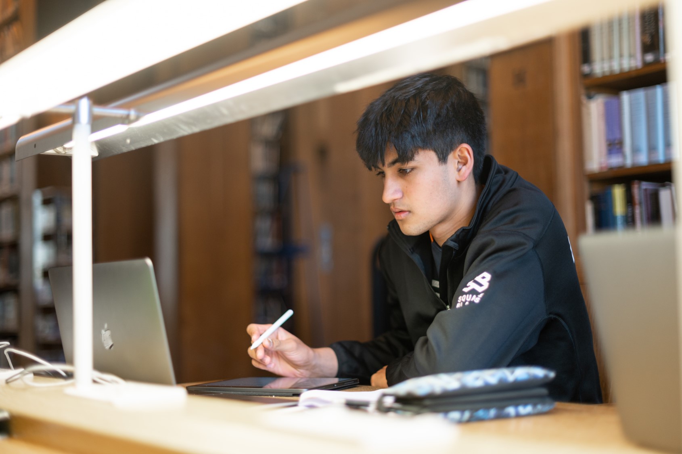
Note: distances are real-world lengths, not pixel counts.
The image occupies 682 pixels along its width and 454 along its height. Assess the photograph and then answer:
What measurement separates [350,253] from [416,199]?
14.1 feet

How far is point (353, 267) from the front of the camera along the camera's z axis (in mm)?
5746

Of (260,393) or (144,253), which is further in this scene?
(144,253)

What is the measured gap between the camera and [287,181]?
19.5 feet

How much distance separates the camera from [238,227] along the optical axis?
4.26 meters

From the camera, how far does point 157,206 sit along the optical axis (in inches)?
154

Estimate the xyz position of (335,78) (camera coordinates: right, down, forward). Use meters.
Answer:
(-0.01, -0.31, 1.33)

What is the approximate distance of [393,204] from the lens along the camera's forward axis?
5.06ft

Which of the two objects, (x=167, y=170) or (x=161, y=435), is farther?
(x=167, y=170)

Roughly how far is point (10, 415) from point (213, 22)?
77cm

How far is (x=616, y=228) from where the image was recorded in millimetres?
2498

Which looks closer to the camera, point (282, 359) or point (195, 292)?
point (282, 359)

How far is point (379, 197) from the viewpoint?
562 centimetres

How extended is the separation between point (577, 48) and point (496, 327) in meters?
1.87

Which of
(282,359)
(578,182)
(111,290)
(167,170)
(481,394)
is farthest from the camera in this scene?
(167,170)

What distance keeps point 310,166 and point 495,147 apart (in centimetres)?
331

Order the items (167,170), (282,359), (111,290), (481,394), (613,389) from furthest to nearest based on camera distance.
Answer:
(167,170)
(282,359)
(111,290)
(481,394)
(613,389)

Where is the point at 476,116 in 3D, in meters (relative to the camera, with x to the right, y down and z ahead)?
(0.33, -0.27, 1.57)

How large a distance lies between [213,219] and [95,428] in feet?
11.1

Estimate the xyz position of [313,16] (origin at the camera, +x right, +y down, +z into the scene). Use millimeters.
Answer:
(-247, -1909, 5777)

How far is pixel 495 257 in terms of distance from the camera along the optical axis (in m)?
1.22

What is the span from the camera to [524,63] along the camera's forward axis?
2.74 metres

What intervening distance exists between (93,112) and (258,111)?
425mm
